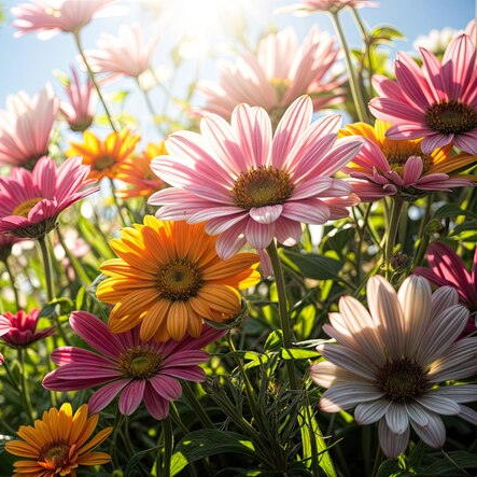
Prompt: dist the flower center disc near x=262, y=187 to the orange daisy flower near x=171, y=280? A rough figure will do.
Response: That's roughly 46 millimeters.

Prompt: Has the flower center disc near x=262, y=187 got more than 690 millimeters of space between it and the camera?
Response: no

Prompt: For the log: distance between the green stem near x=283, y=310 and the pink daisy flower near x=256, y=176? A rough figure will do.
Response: I'd say 49 millimeters.

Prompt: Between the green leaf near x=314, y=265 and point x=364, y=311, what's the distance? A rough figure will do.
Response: About 94 millimeters, straight-line.

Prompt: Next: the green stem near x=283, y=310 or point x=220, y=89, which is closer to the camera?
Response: The green stem near x=283, y=310, by the look of it.

